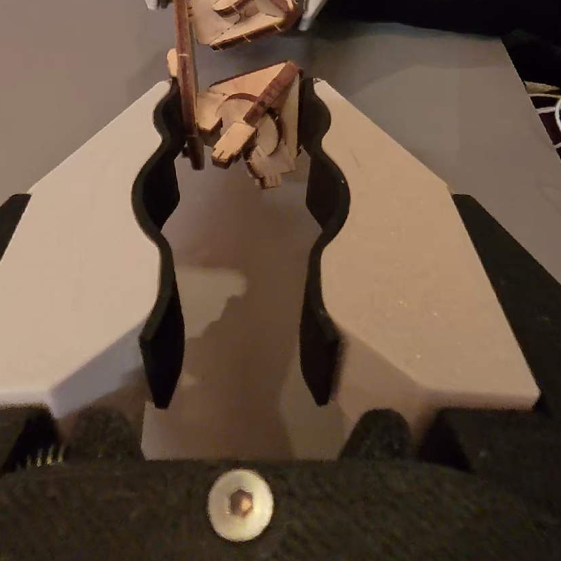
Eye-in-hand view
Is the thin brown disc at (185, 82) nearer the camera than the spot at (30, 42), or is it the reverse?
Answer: Looking at the thin brown disc at (185, 82) and the spot at (30, 42), what sits nearer the lens is the thin brown disc at (185, 82).
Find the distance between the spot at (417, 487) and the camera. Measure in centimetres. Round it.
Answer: From the lens, the spot at (417, 487) is about 6 cm away.
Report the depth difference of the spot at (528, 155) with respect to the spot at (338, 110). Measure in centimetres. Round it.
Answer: Depth-wise, the spot at (528, 155) exceeds the spot at (338, 110) by 16 cm.
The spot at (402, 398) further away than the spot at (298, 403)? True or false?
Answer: false
